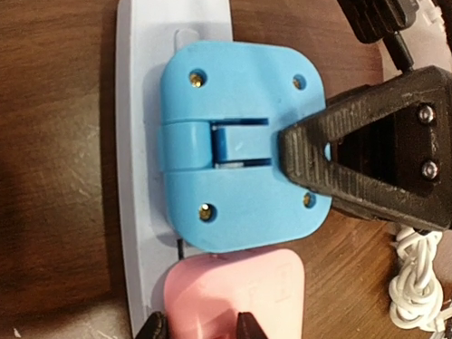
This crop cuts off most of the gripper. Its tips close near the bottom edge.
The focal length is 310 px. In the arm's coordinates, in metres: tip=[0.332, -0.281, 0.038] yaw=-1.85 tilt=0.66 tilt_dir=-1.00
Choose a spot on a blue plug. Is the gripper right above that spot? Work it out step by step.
Blue plug: at (245, 86)
Where the gripper would land: (201, 326)
Gap right in the picture ≈ 0.011 m
Gap up in the picture ≈ 0.078 m
Picture right, in the arm's axes = (cos(yaw), sin(yaw)) = (cos(-1.85), sin(-1.85)) = (-0.276, -0.961)
Picture up, in the arm's axes = (-sin(yaw), cos(yaw)) = (0.961, -0.276)
Move = gap right * picture right + gap up * picture up = 0.011 * (-0.276, -0.961) + 0.078 * (0.961, -0.276) = (0.072, -0.032) m
Target = tip + move = (0.332, -0.281) + (0.072, -0.032) = (0.404, -0.313) m
Length of the move = sqrt(0.072^2 + (-0.032)^2) = 0.079 m
Lined up (within 0.02 m)? 0.079 >= 0.02, so no
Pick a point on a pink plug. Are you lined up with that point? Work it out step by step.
Pink plug: at (268, 290)
Where the gripper would land: (201, 326)
Gap right in the picture ≈ 0.024 m
Gap up in the picture ≈ 0.009 m
Picture right, in the arm's axes = (cos(yaw), sin(yaw)) = (cos(-1.85), sin(-1.85)) = (-0.276, -0.961)
Picture up, in the arm's axes = (-sin(yaw), cos(yaw)) = (0.961, -0.276)
Move = gap right * picture right + gap up * picture up = 0.024 * (-0.276, -0.961) + 0.009 * (0.961, -0.276) = (0.002, -0.026) m
Target = tip + move = (0.332, -0.281) + (0.002, -0.026) = (0.334, -0.307) m
Length of the move = sqrt(0.002^2 + (-0.026)^2) = 0.026 m
Lined up (within 0.02 m)? 0.026 >= 0.02, so no
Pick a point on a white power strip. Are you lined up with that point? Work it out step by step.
White power strip: at (140, 122)
Where the gripper would land: (201, 326)
Gap right in the picture ≈ -0.017 m
Gap up in the picture ≈ 0.068 m
Picture right, in the arm's axes = (cos(yaw), sin(yaw)) = (cos(-1.85), sin(-1.85)) = (-0.276, -0.961)
Picture up, in the arm's axes = (-sin(yaw), cos(yaw)) = (0.961, -0.276)
Move = gap right * picture right + gap up * picture up = -0.017 * (-0.276, -0.961) + 0.068 * (0.961, -0.276) = (0.070, -0.002) m
Target = tip + move = (0.332, -0.281) + (0.070, -0.002) = (0.402, -0.283) m
Length of the move = sqrt(0.070^2 + (-0.002)^2) = 0.070 m
Lined up (within 0.02 m)? 0.070 >= 0.02, so no
